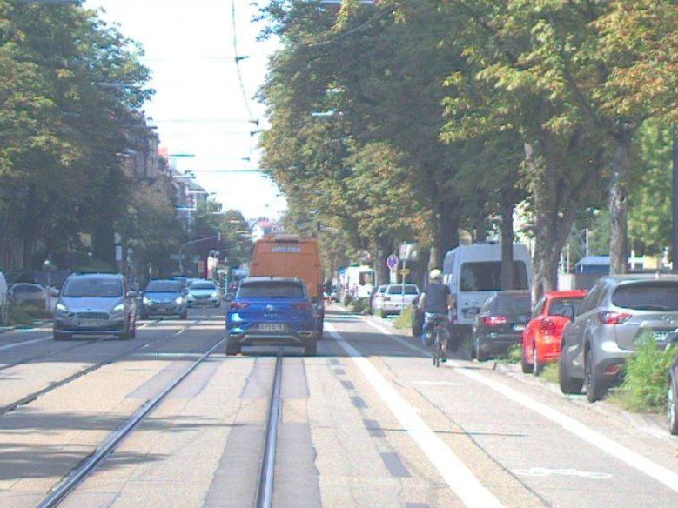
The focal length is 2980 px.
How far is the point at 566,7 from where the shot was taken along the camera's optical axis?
42.8 metres

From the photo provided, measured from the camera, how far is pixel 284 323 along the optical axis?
57149 millimetres

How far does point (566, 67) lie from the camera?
4720 centimetres

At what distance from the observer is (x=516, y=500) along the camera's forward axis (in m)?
21.5

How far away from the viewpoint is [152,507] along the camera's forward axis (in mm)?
20462

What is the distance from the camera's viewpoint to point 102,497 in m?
21.5

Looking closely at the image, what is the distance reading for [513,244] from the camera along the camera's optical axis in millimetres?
69910

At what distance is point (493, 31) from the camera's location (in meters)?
54.6

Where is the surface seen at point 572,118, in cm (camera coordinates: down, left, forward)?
(-240, -417, 5342)

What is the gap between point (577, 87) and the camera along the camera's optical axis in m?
44.9
